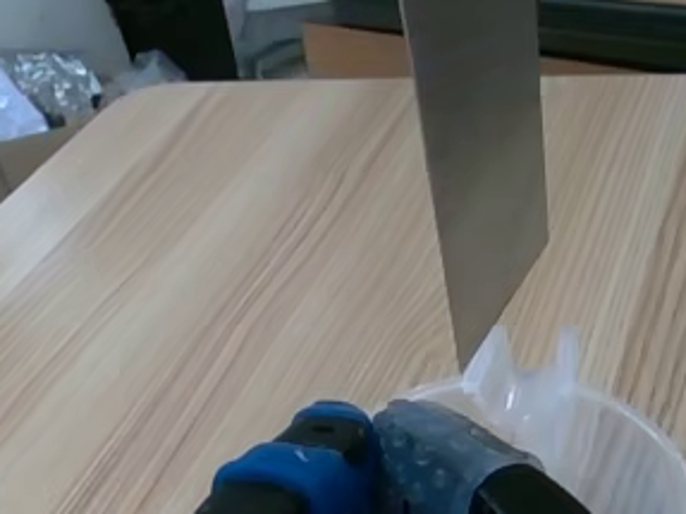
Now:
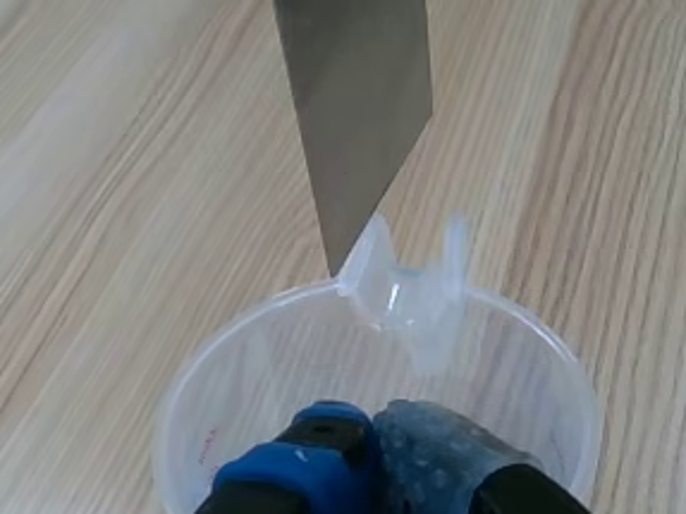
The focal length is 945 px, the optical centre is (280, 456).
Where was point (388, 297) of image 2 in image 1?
[507, 395]
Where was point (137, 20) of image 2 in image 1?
[276, 153]
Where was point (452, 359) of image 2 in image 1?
[565, 449]
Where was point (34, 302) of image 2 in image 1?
[181, 398]
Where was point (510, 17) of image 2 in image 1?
[620, 150]
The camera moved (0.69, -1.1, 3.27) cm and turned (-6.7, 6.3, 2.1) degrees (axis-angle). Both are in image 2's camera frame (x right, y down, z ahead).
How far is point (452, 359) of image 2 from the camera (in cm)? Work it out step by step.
In image 1: (565, 449)
Lens distortion: small
With the camera's turn undone = (565, 449) rotated by (6.7, -6.3, -2.1) degrees = (454, 331)
Parallax in y = 331 - 359 = -28 px
Pixels from centre = 331 - 456 = -125 px
Depth = (focal length * move down - pixels from centre * move ahead) / parallax = (945 * (-1.1) - (-125) * 3.27) / (-28) = (-1039.5 - (-408.75)) / (-28) = -630.75 / (-28) = 22.5 cm
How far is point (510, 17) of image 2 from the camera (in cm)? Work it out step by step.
In image 1: (620, 150)
Lens distortion: small
With the camera's turn undone = (620, 150) rotated by (6.7, -6.3, -2.1) degrees = (506, 24)
Parallax in y = 24 - 17 = 7 px, too small to triangulate
Depth ~ 46.0 cm
